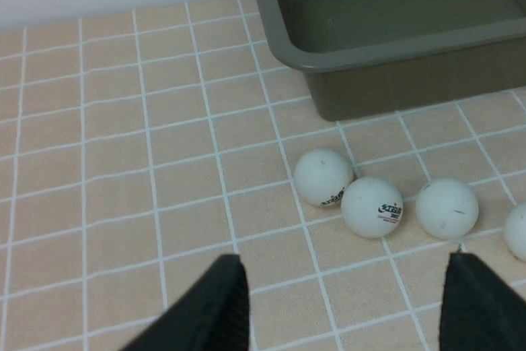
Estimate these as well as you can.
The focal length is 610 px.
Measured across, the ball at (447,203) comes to 0.039 m.
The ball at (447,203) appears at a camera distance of 0.375 m.
